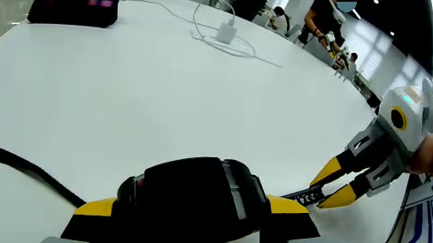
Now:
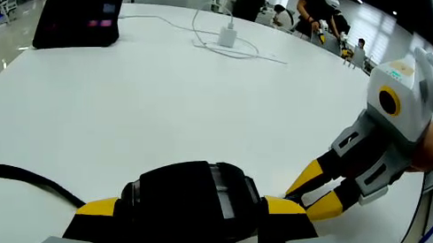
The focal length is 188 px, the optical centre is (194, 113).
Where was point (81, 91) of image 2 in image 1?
[75, 71]
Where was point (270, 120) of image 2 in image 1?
[264, 121]
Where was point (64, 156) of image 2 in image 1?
[52, 140]
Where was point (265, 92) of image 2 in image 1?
[260, 92]
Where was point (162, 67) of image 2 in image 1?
[160, 55]
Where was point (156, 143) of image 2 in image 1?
[151, 133]
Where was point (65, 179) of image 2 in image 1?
[52, 166]
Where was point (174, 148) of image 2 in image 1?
[170, 140]
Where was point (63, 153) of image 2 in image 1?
[51, 136]
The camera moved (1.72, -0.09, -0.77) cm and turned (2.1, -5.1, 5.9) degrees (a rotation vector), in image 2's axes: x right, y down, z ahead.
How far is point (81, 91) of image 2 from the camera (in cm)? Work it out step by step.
In image 1: (75, 71)
Lens distortion: too large to triangulate
Depth by eye ~ 24.0 cm
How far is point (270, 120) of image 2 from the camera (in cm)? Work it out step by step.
In image 1: (264, 121)
Lens distortion: too large to triangulate
Depth by eye ~ 27.6 cm
